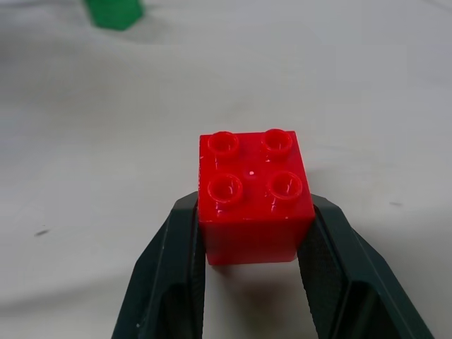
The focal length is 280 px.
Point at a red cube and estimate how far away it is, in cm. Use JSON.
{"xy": [256, 215], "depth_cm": 7.2}
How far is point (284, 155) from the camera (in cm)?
7.9
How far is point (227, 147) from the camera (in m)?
0.083
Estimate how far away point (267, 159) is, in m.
0.081
